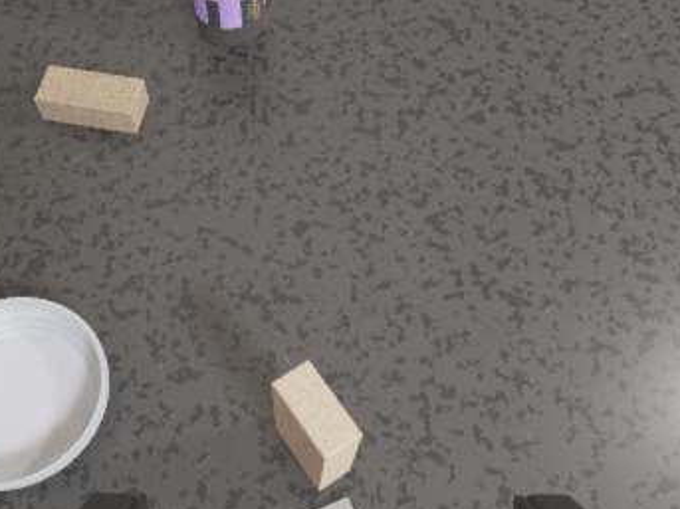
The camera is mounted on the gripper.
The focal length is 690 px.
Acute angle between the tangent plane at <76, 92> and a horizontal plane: 0°
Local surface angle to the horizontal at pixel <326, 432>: 0°
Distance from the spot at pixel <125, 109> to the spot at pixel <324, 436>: 0.245 meters
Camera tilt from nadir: 29°
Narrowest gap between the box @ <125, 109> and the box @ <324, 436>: 0.203 meters
